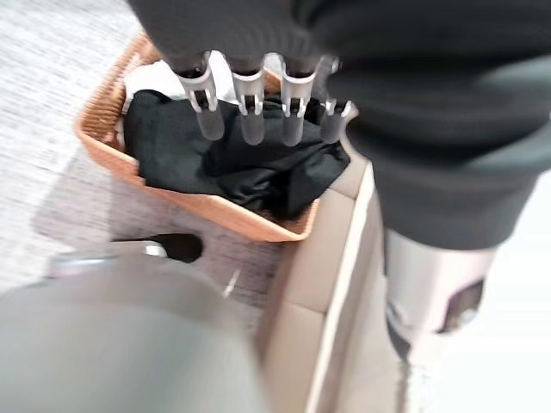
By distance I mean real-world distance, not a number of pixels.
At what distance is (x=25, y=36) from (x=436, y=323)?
941 mm

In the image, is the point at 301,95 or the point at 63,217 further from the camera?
the point at 63,217

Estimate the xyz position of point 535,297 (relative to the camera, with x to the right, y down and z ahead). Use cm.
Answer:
(34.8, 10.3, 36.5)

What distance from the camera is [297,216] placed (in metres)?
0.541

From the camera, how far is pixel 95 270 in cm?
11.9

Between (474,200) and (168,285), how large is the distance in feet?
0.381

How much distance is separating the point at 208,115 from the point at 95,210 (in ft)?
1.899

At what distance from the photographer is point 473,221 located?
65mm

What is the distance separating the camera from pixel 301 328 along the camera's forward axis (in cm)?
46.5

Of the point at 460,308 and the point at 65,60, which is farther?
the point at 65,60

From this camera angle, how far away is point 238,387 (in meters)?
0.099

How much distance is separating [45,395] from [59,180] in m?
0.686

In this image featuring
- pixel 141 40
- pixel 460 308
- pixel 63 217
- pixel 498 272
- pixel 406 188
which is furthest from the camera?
pixel 63 217

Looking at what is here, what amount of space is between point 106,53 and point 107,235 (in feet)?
1.479

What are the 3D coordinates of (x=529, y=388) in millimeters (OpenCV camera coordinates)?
(308, 208, 329)

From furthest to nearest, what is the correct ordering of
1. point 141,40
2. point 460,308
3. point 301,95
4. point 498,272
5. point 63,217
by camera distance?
point 63,217 → point 141,40 → point 498,272 → point 301,95 → point 460,308

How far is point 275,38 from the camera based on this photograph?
76 mm

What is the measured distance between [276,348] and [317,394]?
94mm

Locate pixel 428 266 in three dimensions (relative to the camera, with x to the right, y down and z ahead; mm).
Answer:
(45, 14, 83)

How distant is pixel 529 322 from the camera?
1.160 feet

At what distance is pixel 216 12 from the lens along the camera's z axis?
0.072 metres

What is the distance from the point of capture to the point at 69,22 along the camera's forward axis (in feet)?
2.098

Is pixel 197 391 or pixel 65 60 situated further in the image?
pixel 65 60
